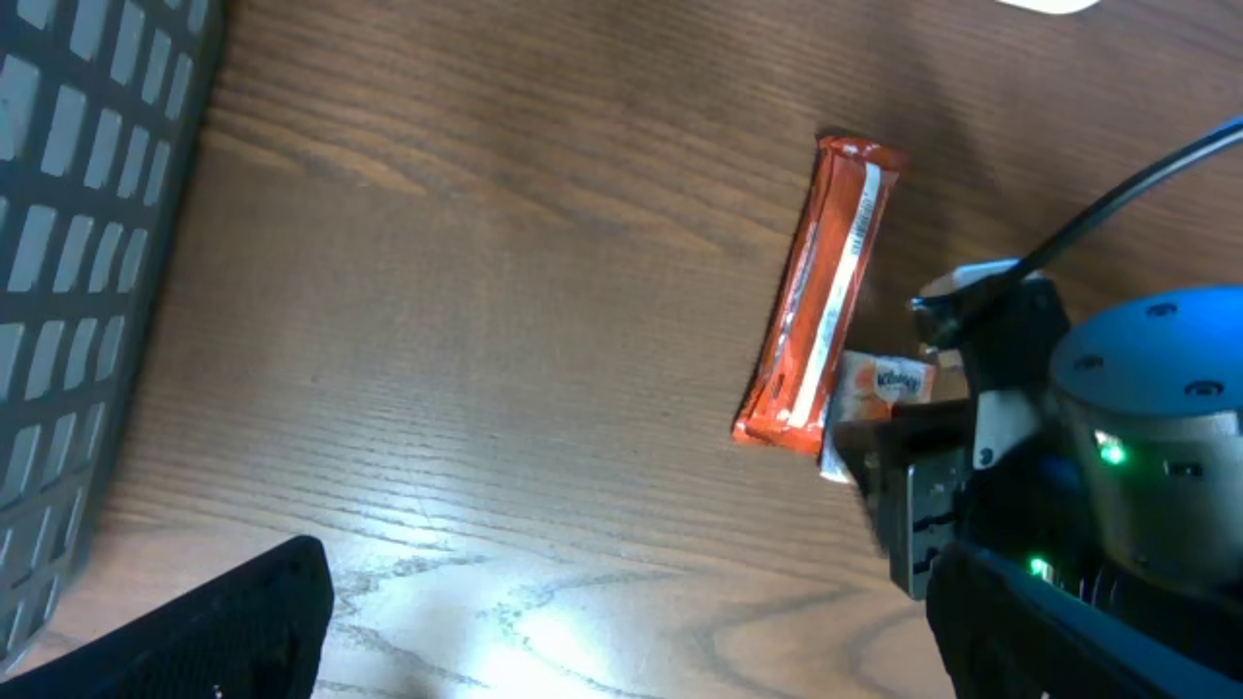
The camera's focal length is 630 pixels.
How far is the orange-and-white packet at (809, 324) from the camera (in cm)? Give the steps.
Actual size: about 17.7 cm
Edges: (775, 444), (864, 140)
Size in the image = sqrt((864 - 775)^2 + (444 - 140)^2) = 317 px
Distance from the camera = focal length * actual size / size in the image = 630 * 17.7 / 317 = 35.2 cm
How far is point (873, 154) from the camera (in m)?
0.351
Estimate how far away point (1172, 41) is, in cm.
40.7
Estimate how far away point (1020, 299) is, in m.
0.243
